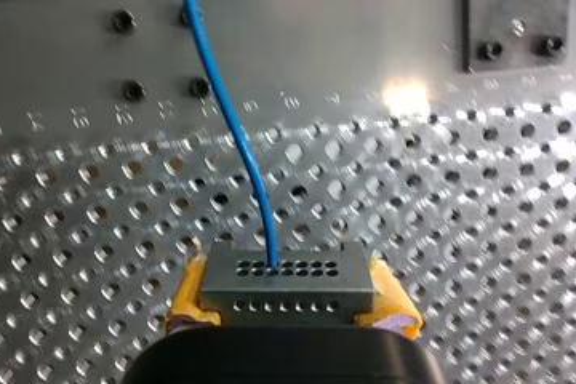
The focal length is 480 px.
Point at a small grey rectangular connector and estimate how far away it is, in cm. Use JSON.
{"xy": [309, 292], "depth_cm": 11.3}
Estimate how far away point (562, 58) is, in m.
0.235
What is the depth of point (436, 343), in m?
0.273
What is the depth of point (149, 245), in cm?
24.6
